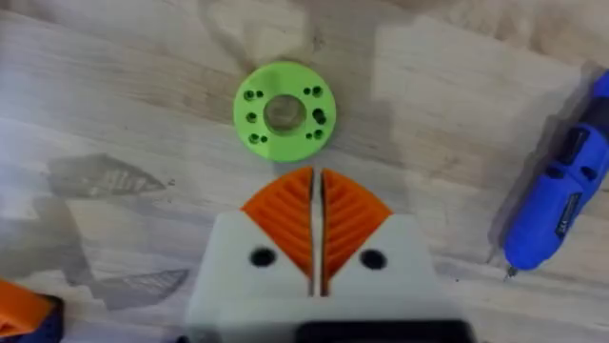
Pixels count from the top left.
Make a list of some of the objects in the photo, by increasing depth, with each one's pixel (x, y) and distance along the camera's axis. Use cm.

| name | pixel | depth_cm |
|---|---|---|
| green plastic ring | [266, 82] | 28.7 |
| blue electric screwdriver | [545, 216] | 33.3 |

